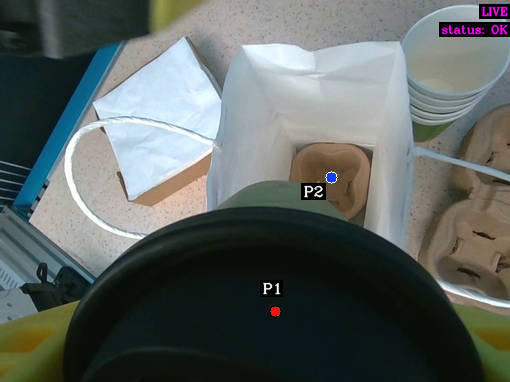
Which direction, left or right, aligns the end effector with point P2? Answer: right
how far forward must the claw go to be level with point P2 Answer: 34.3 centimeters
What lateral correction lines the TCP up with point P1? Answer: right: 0.2 centimeters
